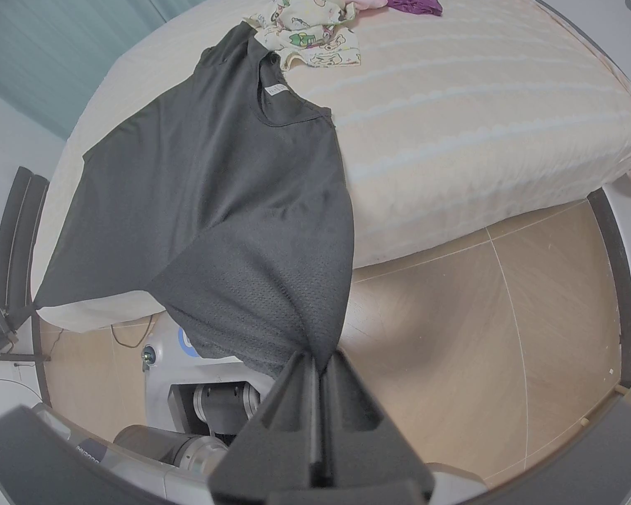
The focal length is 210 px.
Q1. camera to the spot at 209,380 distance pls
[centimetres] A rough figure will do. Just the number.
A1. 38

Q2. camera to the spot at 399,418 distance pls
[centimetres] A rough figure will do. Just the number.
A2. 51

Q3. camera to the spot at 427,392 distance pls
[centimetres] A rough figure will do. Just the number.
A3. 50

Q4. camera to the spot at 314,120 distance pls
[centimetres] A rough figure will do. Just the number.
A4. 23

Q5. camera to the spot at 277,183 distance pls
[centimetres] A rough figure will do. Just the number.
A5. 21

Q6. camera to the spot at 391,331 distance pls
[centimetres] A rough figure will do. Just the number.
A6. 56

